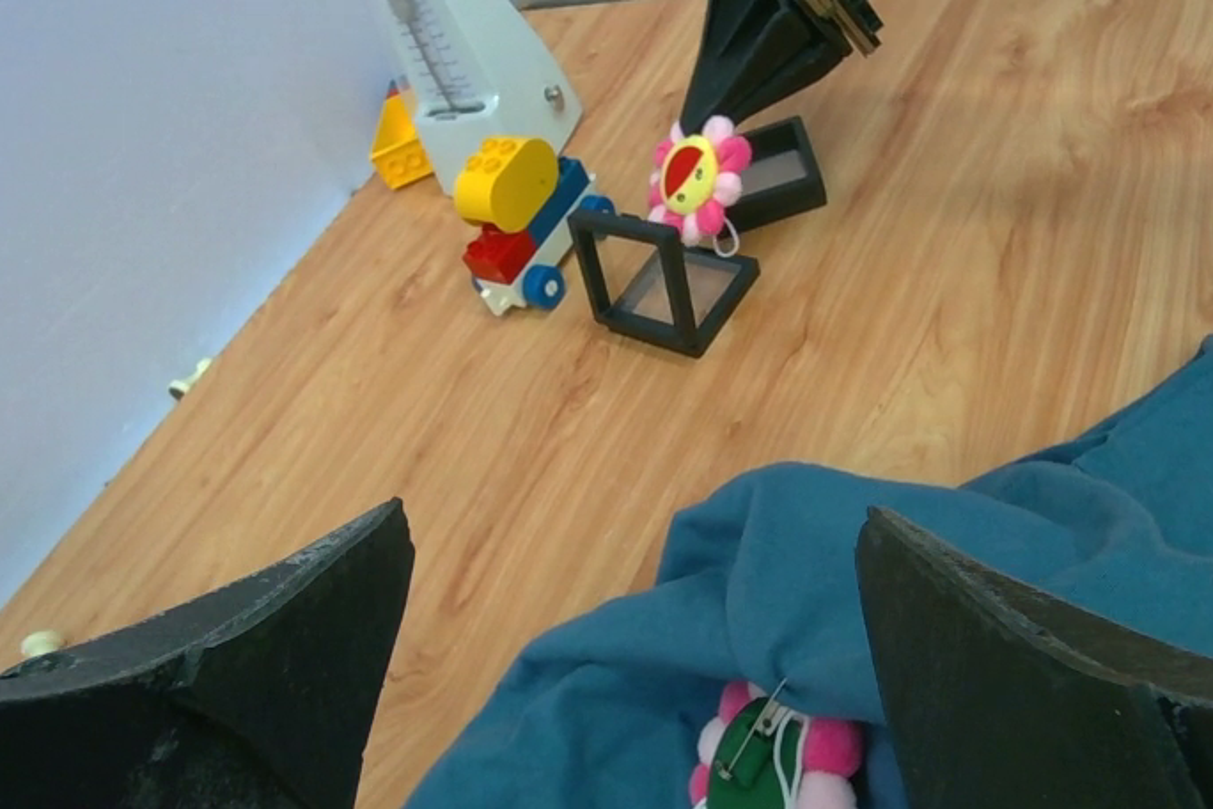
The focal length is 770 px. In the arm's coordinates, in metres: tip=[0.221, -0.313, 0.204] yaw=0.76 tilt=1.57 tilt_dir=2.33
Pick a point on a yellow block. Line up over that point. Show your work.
Yellow block: pixel (504, 185)
Going straight down, the gripper lands at: (746, 671)
Error right in the picture ≈ -0.121 m
Error up in the picture ≈ 0.314 m
Picture right, in the arm's axes = (cos(yaw), sin(yaw)) = (cos(0.76), sin(0.76)) = (0.725, 0.689)
Picture up, in the arm's axes = (-sin(yaw), cos(yaw)) = (-0.689, 0.725)
Move = error right * picture right + error up * picture up = -0.121 * (0.725, 0.689) + 0.314 * (-0.689, 0.725) = (-0.304, 0.144) m
Goal = tip + move = (0.221, -0.313) + (-0.304, 0.144) = (-0.083, -0.169) m
Distance to move = sqrt((-0.304)^2 + 0.144^2) = 0.336 m
Lined up before moving (within 0.02 m)? 0.336 >= 0.02, so no
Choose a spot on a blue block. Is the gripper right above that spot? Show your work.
Blue block: pixel (573, 172)
Going straight down, the gripper lands at: (746, 671)
Error right in the picture ≈ -0.095 m
Error up in the picture ≈ 0.359 m
Picture right, in the arm's axes = (cos(yaw), sin(yaw)) = (cos(0.76), sin(0.76)) = (0.725, 0.689)
Picture up, in the arm's axes = (-sin(yaw), cos(yaw)) = (-0.689, 0.725)
Move = error right * picture right + error up * picture up = -0.095 * (0.725, 0.689) + 0.359 * (-0.689, 0.725) = (-0.316, 0.195) m
Goal = tip + move = (0.221, -0.313) + (-0.316, 0.195) = (-0.095, -0.118) m
Distance to move = sqrt((-0.316)^2 + 0.195^2) = 0.371 m
Lined up (within 0.02 m)? 0.371 >= 0.02, so no
